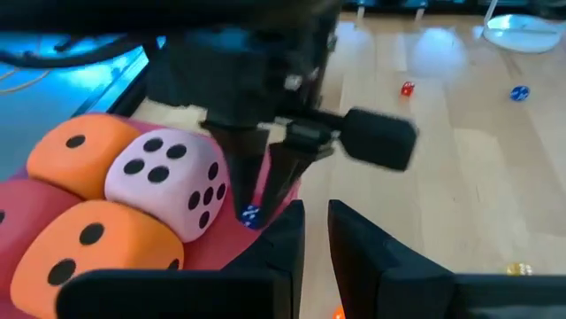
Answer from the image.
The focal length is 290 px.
Which way, right or left in the camera view, would the orange die at (75, 151) need to slide to close the horizontal gap with the pale pink die at (168, 173)?
=> right
A tool is carried from the orange die at (75, 151) straight over to the pale pink die at (168, 173). Does it head left or right in the picture?
=> right
